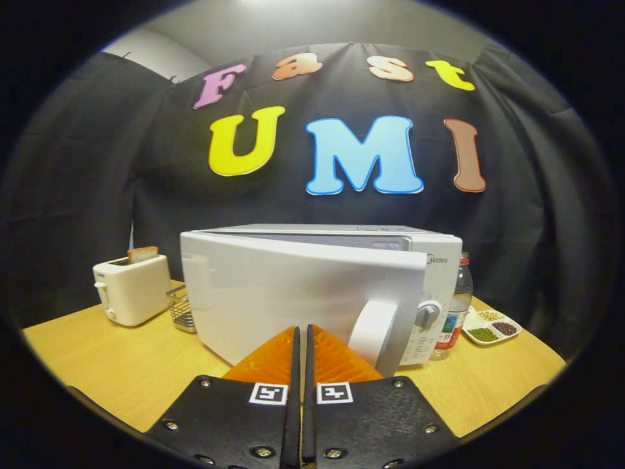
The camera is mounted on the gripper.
Seen from the camera, the spot at (169,146) lies further off than the control knob at pixel (426,315) by about 47.3 cm.
From the viewpoint of this photo, the spot at (405,296) is 12.2 cm away.
The difference in camera distance, the white toaster at pixel (132,290) minus the white microwave at pixel (439,260), is 10.7 cm.
Given the spot at (266,284) and the spot at (302,100), the farther one from the lens is the spot at (302,100).
Taking depth into account, the white toaster at pixel (132,290) and the plastic bottle at pixel (458,305) are 63.1 cm apart.
From the lens, the plastic bottle at pixel (458,305) is about 25.3 cm away.
